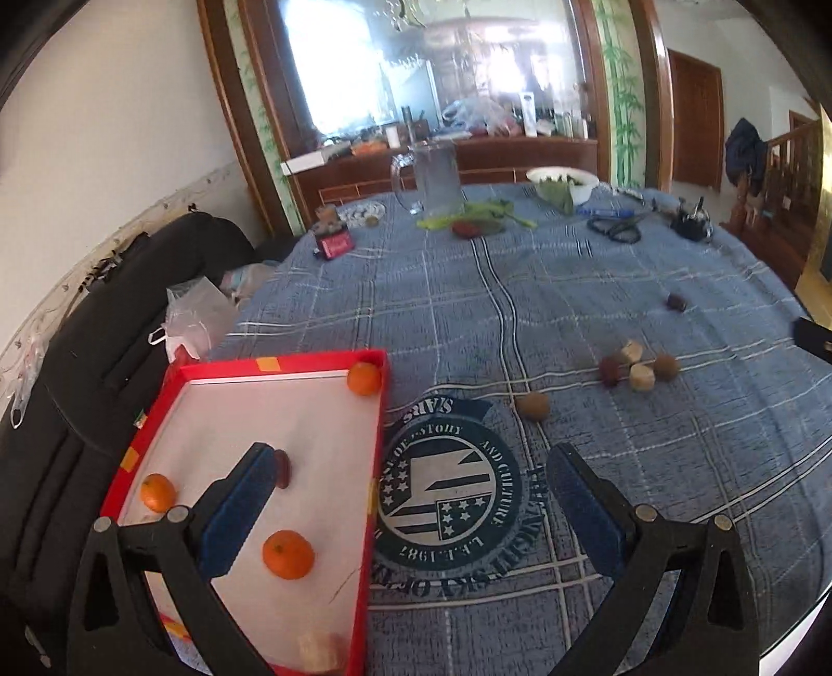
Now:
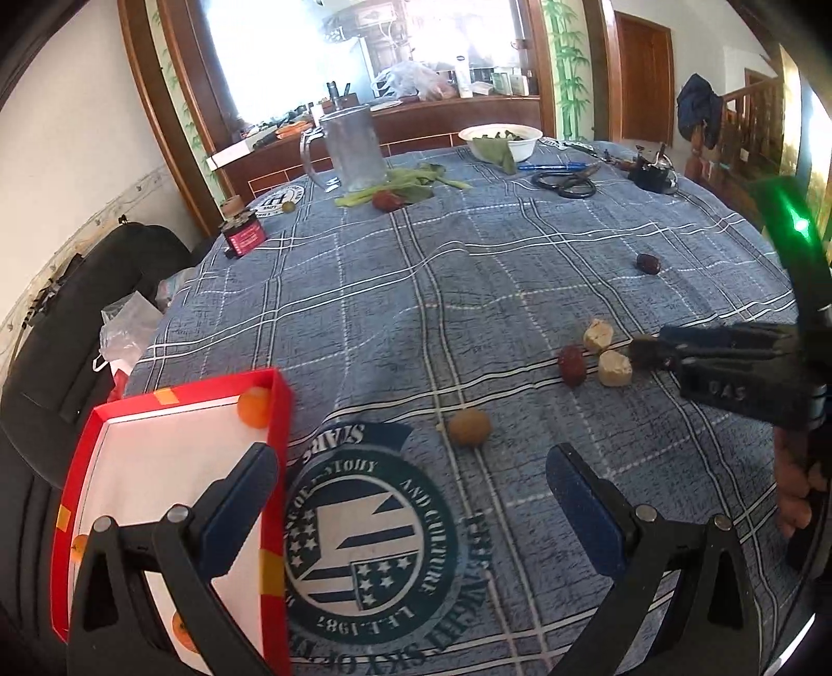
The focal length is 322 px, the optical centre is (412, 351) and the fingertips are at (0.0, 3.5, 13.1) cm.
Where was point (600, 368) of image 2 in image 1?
[630, 377]
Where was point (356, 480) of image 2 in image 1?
[446, 439]
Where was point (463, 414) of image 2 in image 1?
[529, 398]
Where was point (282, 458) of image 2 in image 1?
[381, 421]
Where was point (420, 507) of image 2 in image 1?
[495, 461]
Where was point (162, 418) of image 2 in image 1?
[256, 384]
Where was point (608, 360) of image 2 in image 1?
[637, 371]
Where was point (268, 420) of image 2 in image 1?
[378, 390]
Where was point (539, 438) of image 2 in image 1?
[583, 419]
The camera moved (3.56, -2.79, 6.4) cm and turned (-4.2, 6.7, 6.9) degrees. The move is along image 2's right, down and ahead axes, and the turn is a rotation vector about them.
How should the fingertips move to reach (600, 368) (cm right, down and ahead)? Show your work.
Same point in image 1: (630, 377)
Lens distortion: too large to triangulate
Estimated depth ≈ 17.8 cm
Right of the camera ≈ 11.8 cm
Down from the camera ≈ 1.1 cm
From the fingertips = (right, down, depth) − fingertips = (11.8, 1.1, 17.8) − (0.0, 3.5, 13.1) = (11.8, -2.4, 4.7) cm
Would closing now pinch that exact spot? no
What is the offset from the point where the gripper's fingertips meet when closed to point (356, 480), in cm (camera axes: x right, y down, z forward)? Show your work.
Same point in image 1: (446, 439)
Lens distortion: too large to triangulate
Estimated depth ≈ 17.2 cm
Right of the camera ≈ -3.2 cm
Down from the camera ≈ 7.4 cm
From the fingertips = (right, down, depth) − fingertips = (-3.2, 7.4, 17.2) − (0.0, 3.5, 13.1) = (-3.2, 3.9, 4.1) cm
Would closing now pinch that exact spot? no
